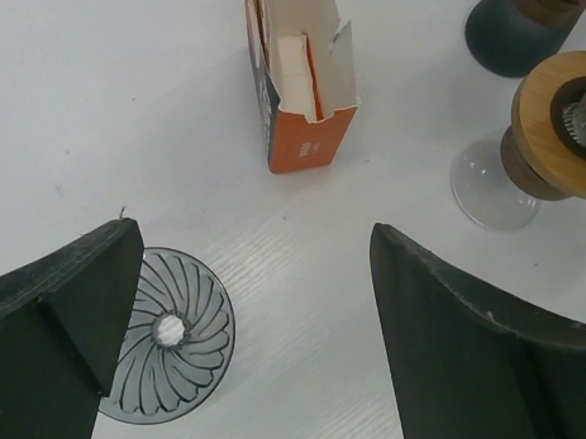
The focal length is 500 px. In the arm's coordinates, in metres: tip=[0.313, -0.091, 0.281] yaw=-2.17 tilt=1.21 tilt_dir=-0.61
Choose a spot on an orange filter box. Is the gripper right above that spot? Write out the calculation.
Orange filter box: at (299, 42)
Going straight down, the gripper lands at: (255, 298)
Error right in the picture ≈ 0.036 m
Error up in the picture ≈ 0.234 m
Picture right, in the arm's axes = (cos(yaw), sin(yaw)) = (cos(-2.17), sin(-2.17)) = (-0.564, -0.826)
Picture up, in the arm's axes = (-sin(yaw), cos(yaw)) = (0.826, -0.564)
Move = error right × picture right + error up × picture up = 0.036 × (-0.564, -0.826) + 0.234 × (0.826, -0.564) = (0.173, -0.162) m
Target = tip + move = (0.313, -0.091) + (0.173, -0.162) = (0.486, -0.253) m
Length of the move = √(0.173² + (-0.162)²) = 0.237 m
Lined up (within 0.02 m)? 0.237 ≥ 0.02, so no
